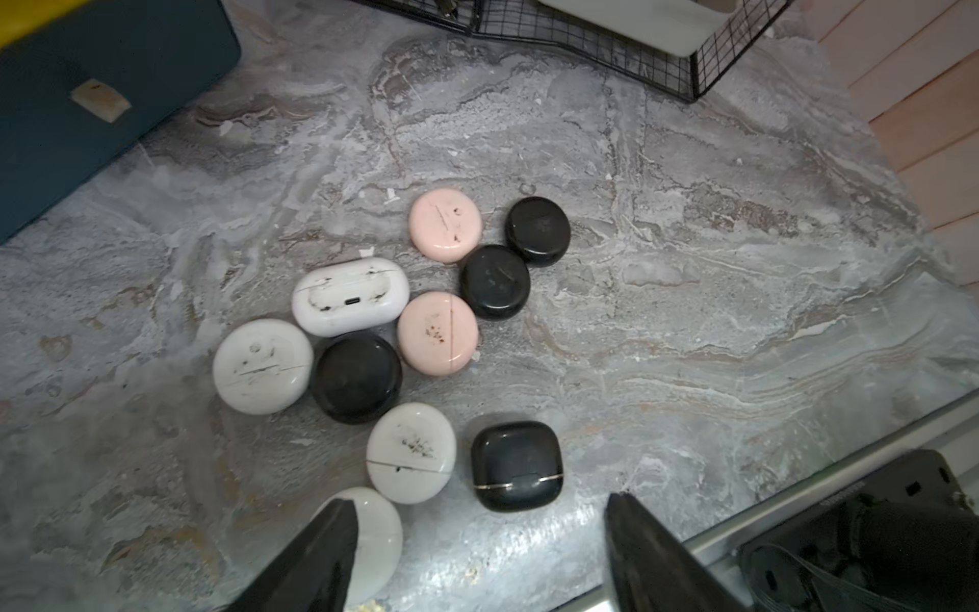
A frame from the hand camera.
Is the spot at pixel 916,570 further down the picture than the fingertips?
yes

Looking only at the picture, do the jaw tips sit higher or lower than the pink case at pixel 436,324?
lower

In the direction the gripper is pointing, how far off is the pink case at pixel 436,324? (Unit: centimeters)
11.6

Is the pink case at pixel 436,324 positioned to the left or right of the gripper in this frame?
left

